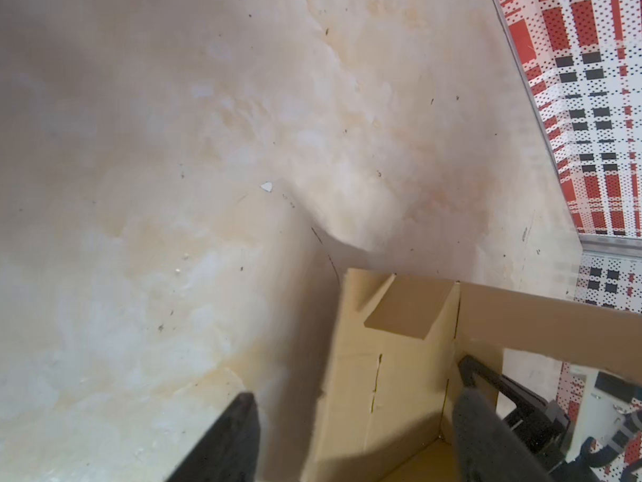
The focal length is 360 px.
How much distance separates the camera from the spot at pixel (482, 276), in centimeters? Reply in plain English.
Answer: The camera sees the spot at pixel (482, 276) at a depth of 41.4 cm.
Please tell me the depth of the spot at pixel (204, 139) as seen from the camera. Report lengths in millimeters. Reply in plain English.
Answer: The camera sees the spot at pixel (204, 139) at a depth of 182 mm.
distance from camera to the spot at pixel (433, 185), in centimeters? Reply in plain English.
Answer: Measured from the camera, the spot at pixel (433, 185) is 32.3 cm away.
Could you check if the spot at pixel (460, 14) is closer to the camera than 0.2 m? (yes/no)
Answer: No
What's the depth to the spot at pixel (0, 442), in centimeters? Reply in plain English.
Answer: In this image, the depth of the spot at pixel (0, 442) is roughly 15.0 cm.
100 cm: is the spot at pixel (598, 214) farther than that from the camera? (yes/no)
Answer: No
